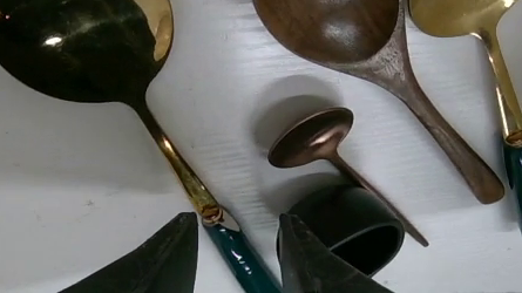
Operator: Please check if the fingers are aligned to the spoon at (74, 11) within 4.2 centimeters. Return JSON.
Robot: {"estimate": false}
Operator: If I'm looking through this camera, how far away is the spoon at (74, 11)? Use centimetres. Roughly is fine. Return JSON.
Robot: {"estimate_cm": 10}
